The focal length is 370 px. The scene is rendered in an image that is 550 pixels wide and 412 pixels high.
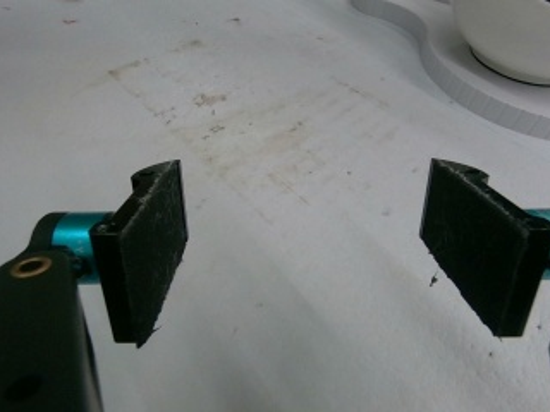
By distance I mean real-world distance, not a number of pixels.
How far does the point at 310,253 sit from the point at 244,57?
0.578 feet

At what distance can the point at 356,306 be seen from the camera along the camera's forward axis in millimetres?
157

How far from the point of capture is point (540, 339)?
151mm

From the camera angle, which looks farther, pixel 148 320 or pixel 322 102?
pixel 322 102

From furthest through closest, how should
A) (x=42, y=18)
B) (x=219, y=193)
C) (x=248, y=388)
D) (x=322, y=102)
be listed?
1. (x=42, y=18)
2. (x=322, y=102)
3. (x=219, y=193)
4. (x=248, y=388)

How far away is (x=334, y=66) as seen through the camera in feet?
0.914

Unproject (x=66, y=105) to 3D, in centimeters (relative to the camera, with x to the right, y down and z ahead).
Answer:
(-13.3, -6.4, 23.6)

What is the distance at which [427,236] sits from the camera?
0.113 meters

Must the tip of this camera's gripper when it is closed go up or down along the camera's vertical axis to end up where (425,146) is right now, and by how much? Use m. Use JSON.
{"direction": "up", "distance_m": 0.042}

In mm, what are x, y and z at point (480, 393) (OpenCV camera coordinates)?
(76, 69, 137)

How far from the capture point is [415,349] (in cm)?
14.6

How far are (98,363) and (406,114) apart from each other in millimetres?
220

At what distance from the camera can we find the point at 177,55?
279 millimetres

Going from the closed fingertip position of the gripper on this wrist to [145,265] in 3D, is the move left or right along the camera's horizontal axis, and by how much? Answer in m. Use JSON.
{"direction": "left", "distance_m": 0.038}

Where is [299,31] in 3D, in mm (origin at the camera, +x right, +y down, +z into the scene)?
(21, -145, 311)

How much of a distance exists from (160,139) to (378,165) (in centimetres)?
12.7

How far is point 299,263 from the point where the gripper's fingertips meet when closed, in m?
0.060

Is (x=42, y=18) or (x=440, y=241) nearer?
(x=440, y=241)

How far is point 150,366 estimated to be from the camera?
13.8cm

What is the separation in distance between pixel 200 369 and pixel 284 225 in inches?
2.95

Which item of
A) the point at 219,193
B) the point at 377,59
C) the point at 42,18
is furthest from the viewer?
the point at 42,18

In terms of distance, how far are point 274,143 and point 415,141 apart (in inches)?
3.38

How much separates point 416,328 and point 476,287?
0.072m

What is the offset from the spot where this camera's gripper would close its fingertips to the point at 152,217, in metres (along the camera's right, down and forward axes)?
(-0.038, -0.004, -0.024)

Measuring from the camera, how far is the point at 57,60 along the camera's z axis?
268mm

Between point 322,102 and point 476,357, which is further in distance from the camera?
point 322,102

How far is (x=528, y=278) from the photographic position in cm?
7.5
